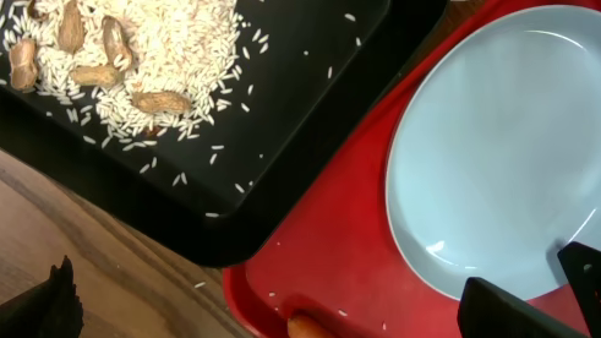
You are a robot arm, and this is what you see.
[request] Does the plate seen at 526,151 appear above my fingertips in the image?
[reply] Yes.
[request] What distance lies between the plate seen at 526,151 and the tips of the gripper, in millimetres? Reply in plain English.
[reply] The plate seen at 526,151 sits 234 millimetres from the gripper's fingertips.
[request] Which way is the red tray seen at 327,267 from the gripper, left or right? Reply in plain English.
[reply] With respect to the fingers, the red tray seen at 327,267 is located on the right.
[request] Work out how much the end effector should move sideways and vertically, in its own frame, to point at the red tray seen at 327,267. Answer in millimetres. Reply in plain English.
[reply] To line the gripper up with the red tray seen at 327,267 in its own frame, it should move 37 millimetres to the right and 104 millimetres down.
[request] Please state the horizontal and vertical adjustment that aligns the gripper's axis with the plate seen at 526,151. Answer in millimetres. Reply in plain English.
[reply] Aligning the claw with the plate seen at 526,151 in the gripper's frame takes 166 millimetres to the right and 36 millimetres down.
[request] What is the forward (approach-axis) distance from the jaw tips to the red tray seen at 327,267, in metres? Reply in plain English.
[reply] The axial distance from the jaws to the red tray seen at 327,267 is 0.128 metres.
